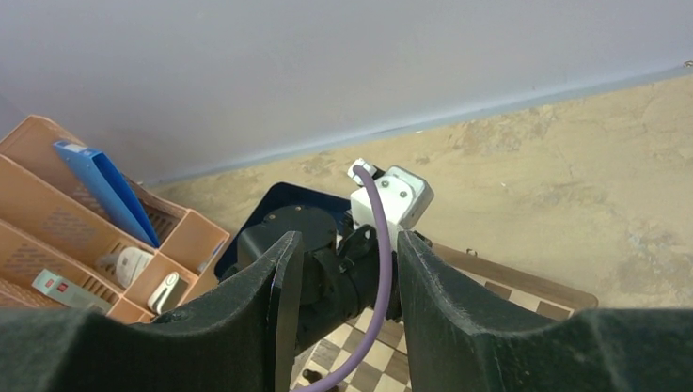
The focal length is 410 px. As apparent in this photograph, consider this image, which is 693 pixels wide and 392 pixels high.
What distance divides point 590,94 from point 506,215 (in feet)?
0.81

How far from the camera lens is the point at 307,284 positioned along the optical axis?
0.30m

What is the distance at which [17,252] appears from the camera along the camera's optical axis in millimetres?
695

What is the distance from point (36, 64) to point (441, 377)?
883 mm

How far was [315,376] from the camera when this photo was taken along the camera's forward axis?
0.48m

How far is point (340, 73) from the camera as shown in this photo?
0.67 m

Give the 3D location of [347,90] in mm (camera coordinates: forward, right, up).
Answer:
(692, 2, 178)

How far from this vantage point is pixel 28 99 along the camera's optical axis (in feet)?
2.55

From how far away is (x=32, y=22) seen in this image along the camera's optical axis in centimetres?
64.3

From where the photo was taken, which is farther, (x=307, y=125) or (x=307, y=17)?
(x=307, y=125)

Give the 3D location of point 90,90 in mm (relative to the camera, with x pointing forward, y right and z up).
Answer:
(744, -465, 191)

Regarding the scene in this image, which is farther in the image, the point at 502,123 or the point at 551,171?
the point at 502,123

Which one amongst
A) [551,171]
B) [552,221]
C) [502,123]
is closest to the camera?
[552,221]

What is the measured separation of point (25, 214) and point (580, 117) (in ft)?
2.98

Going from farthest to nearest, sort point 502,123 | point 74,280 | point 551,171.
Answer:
1. point 74,280
2. point 502,123
3. point 551,171

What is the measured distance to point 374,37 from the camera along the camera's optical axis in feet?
2.00

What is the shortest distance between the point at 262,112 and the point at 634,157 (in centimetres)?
58.3

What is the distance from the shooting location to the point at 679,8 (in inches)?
20.93

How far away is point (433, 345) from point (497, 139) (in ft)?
1.96

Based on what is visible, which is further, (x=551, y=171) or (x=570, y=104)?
(x=570, y=104)

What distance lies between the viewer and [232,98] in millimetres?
728

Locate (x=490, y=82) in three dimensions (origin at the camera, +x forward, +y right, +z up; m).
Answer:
(0.652, 0.232, 0.183)

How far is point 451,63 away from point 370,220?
0.38m
